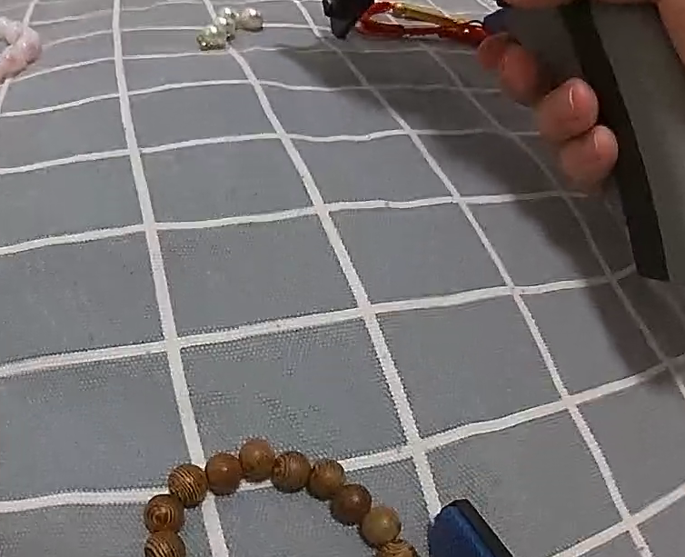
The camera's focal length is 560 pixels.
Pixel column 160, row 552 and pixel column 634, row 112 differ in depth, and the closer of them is pixel column 160, row 552.
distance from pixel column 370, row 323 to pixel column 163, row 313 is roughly 52 mm
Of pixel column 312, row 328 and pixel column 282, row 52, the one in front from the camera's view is pixel column 312, row 328.
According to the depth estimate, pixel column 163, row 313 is 133 mm from the camera.
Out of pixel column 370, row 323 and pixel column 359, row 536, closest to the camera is pixel column 359, row 536.
